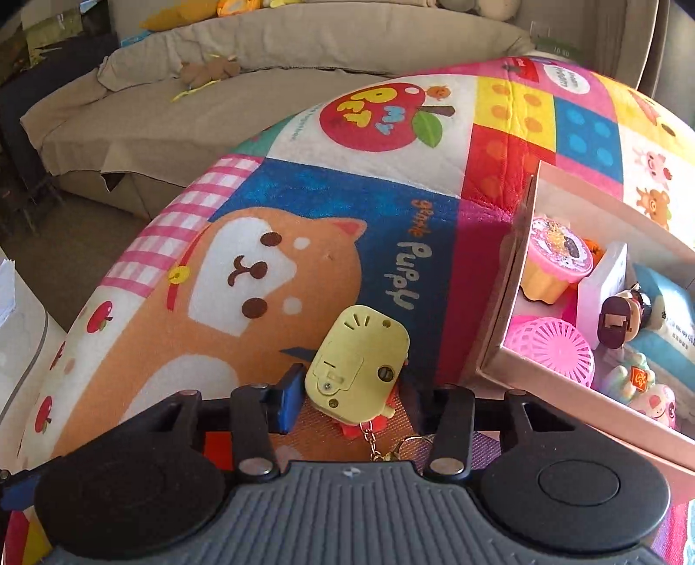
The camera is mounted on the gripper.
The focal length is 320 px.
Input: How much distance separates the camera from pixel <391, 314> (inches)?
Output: ~7.9 in
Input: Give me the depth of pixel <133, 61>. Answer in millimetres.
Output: ~1123 mm
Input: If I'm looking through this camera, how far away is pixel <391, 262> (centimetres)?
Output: ~22.8 cm
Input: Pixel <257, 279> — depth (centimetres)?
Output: ~21.6 cm
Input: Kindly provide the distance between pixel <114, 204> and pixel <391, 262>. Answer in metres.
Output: ~1.352 m
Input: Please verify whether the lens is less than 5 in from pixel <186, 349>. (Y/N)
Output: N
